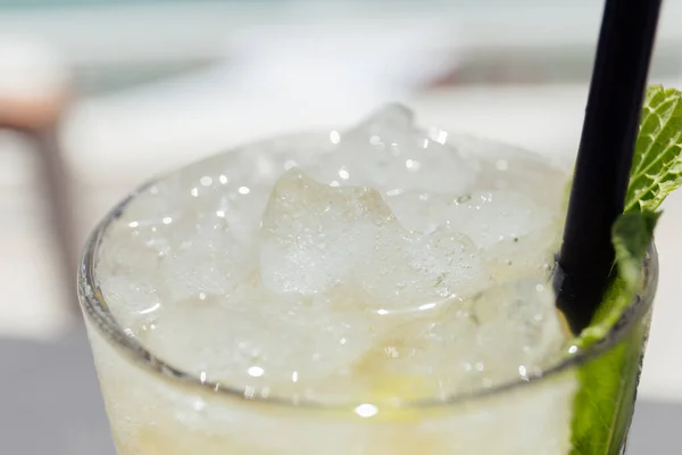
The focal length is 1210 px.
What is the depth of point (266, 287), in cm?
19.3
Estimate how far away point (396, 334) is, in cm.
18.0
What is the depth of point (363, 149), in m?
0.231
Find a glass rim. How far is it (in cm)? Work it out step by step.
Pixel: (232, 391)
Edges: (86, 314), (614, 346)
Size in the image = √((614 − 86)² + (346 − 314)²) = 529 px
Real size ≈ 7.6 cm
Distance = focal length × real size ÷ size in the image = 1210 × 7.6 ÷ 529 = 17.4 cm
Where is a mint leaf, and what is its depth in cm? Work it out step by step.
Pixel: (628, 274)
Edges: (585, 347), (646, 211)
Size in the image = √((646 − 585)² + (347 − 211)²) = 149 px
Real size ≈ 2.1 cm
Distance = focal length × real size ÷ size in the image = 1210 × 2.1 ÷ 149 = 17.1 cm
